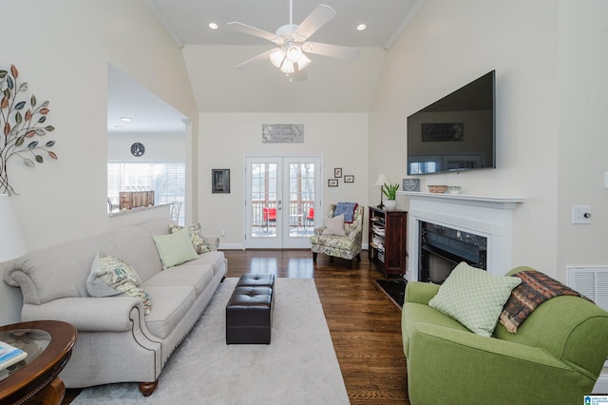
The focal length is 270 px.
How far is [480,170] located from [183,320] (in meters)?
3.01

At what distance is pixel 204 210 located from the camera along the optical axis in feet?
19.7

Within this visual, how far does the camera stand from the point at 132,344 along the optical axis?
1.77 m

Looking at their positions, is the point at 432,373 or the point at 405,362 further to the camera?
the point at 405,362

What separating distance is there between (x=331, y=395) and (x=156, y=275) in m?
2.18

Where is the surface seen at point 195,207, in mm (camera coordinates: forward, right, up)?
(5715, -2303, -111)

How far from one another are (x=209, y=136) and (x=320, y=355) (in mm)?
5125

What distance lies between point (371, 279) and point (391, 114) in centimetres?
280

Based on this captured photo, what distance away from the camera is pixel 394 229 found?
412cm

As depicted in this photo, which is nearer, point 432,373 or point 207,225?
point 432,373

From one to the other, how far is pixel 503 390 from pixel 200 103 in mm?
6181

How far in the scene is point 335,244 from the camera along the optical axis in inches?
185

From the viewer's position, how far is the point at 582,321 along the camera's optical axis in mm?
1268

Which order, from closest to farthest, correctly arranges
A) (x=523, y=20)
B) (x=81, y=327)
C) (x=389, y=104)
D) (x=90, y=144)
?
1. (x=81, y=327)
2. (x=523, y=20)
3. (x=90, y=144)
4. (x=389, y=104)

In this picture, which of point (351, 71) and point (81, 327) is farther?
point (351, 71)

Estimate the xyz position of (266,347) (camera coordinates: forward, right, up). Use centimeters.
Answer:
(234, -33, -126)

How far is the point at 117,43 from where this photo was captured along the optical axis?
3016 millimetres

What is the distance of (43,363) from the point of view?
3.85ft

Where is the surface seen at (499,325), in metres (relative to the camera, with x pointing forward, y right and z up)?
(1.71, 1.23, -0.78)

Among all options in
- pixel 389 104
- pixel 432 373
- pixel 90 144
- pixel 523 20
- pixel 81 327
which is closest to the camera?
pixel 432 373

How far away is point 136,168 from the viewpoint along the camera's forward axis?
7.73 metres

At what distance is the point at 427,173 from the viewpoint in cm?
334

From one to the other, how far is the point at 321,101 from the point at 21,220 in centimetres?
505
